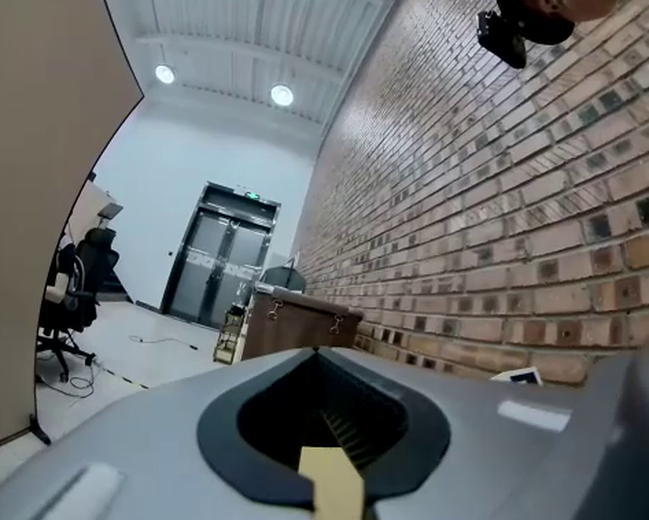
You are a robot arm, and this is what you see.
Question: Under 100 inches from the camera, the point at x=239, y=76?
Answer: No.

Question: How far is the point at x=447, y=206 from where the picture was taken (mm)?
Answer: 637 millimeters.

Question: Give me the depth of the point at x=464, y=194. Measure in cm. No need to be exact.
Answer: 57 centimeters.

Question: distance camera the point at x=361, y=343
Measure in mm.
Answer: 915 millimeters.

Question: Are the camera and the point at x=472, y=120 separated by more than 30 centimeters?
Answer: Yes.

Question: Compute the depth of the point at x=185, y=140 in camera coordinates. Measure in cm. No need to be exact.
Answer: 420 centimeters.

